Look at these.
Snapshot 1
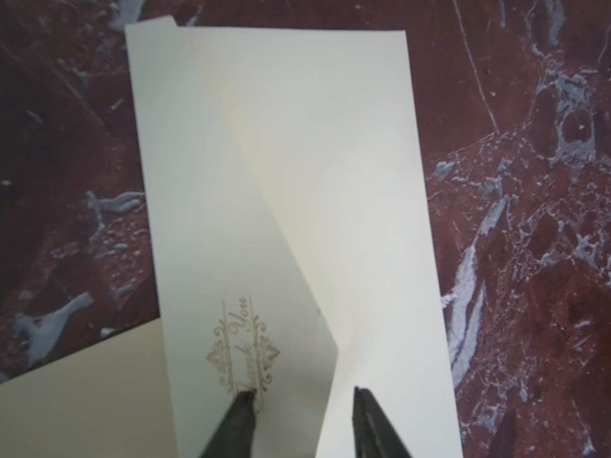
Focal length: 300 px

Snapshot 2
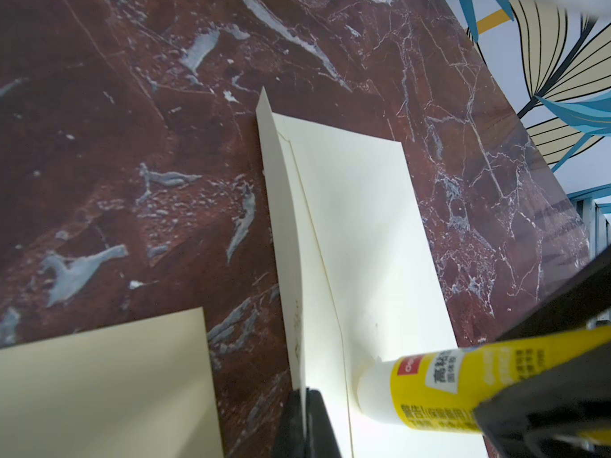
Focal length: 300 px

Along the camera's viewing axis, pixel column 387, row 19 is 27 centimeters out.
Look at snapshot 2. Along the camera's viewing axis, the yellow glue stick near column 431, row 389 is 10 centimeters out.
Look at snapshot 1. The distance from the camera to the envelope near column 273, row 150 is 12 centimeters.
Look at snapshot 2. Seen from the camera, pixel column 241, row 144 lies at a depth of 15 centimeters.
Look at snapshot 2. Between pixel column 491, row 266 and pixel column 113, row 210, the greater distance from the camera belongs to pixel column 491, row 266.
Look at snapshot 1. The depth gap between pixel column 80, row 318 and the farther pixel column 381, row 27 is 3 centimeters.
